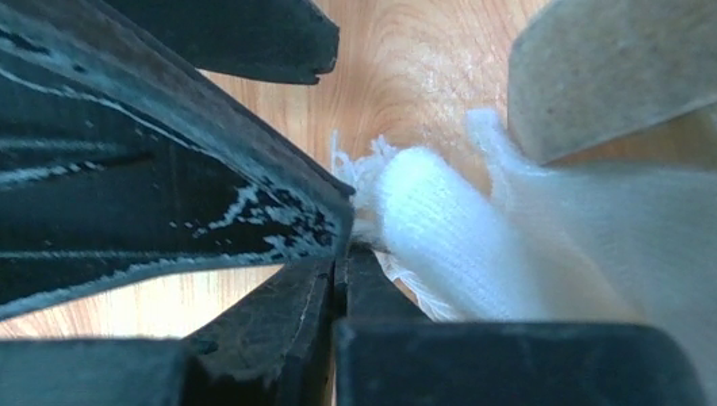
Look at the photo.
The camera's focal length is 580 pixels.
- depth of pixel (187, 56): 12.3 cm
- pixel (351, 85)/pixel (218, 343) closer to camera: pixel (218, 343)
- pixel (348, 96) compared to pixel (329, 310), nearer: pixel (329, 310)
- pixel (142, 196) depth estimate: 7.8 cm
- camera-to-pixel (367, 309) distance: 9.0 cm
